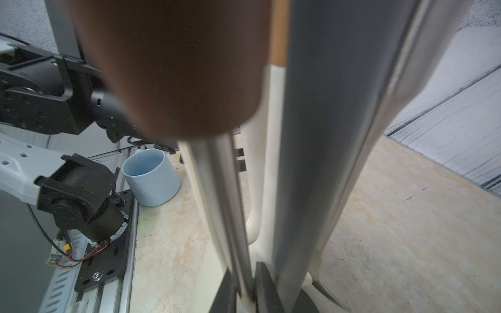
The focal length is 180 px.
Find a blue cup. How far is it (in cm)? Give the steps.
Position in the image: (159, 186)
Edges: (136, 151), (165, 202)
Span in pixels = sqrt((165 - 136)^2 + (202 - 151)^2) = 59 px
True span: about 12.5 cm
Depth = focal length * true span / span in pixels = 180 * 12.5 / 59 = 38.1 cm
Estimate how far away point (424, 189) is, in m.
0.374
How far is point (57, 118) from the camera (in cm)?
18.3
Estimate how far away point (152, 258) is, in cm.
31.2
